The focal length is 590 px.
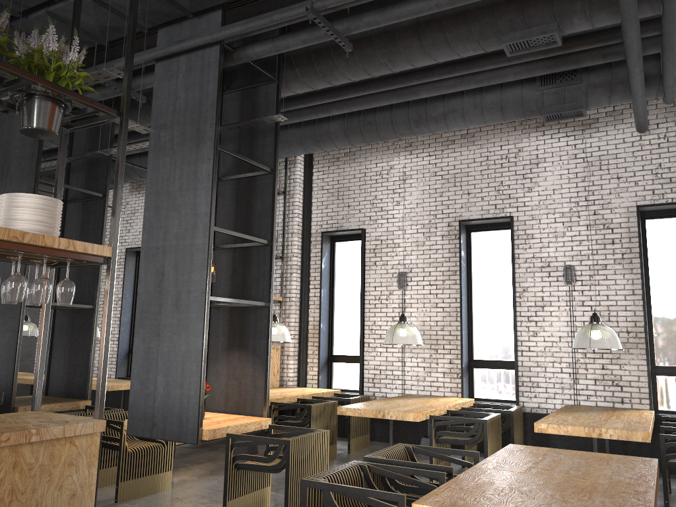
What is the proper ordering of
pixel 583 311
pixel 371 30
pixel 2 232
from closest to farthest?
1. pixel 2 232
2. pixel 371 30
3. pixel 583 311

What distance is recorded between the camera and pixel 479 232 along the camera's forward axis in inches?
356

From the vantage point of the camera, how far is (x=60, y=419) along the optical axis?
3.29 m

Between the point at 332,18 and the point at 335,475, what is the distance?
190 inches

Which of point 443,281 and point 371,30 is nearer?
point 371,30

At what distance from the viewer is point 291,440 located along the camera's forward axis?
15.3 feet

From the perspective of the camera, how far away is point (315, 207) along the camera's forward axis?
33.6ft

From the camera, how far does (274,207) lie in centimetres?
605

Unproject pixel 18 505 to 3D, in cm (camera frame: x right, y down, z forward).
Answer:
(-156, 129, 286)

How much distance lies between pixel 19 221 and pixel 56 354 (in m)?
4.81

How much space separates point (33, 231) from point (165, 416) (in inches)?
94.5

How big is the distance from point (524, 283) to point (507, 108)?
2557mm

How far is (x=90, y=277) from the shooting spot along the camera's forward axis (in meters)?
7.31

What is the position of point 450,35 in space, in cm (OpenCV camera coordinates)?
(107, -195, 555)

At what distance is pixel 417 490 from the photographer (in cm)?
390

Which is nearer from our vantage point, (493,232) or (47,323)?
(47,323)

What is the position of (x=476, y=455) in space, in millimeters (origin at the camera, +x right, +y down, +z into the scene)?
(1018, 1573, 4309)

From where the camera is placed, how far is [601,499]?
2.91 metres

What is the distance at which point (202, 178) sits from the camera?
529cm

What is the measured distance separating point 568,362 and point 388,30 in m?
4.98

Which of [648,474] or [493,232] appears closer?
[648,474]

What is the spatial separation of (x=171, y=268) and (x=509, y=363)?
530cm

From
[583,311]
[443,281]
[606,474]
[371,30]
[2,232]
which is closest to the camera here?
[2,232]
